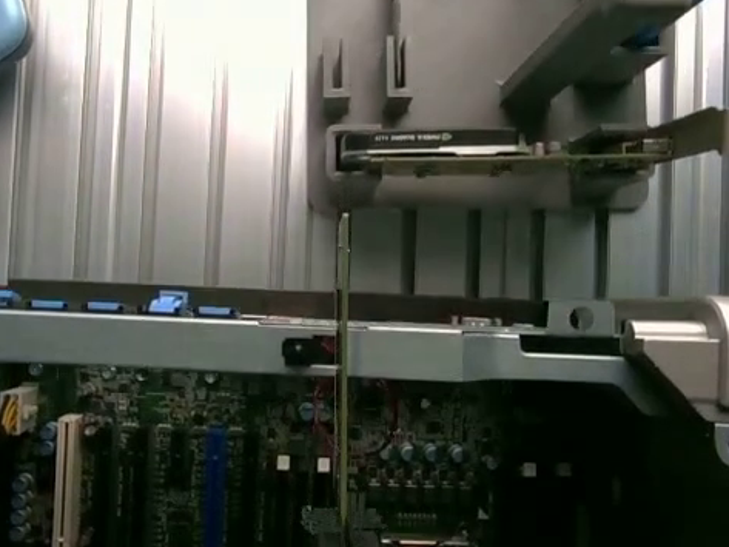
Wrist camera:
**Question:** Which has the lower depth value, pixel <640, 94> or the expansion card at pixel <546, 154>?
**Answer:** expansion card at pixel <546, 154>

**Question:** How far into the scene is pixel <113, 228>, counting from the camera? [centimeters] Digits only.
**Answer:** 35.4

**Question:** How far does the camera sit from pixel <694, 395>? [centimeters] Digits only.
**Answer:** 21.5

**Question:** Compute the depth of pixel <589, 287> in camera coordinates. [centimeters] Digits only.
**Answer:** 38.8

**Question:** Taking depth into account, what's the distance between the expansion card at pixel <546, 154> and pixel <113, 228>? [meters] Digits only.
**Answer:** 0.245

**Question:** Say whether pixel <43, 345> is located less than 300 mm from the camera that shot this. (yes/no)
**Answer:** yes

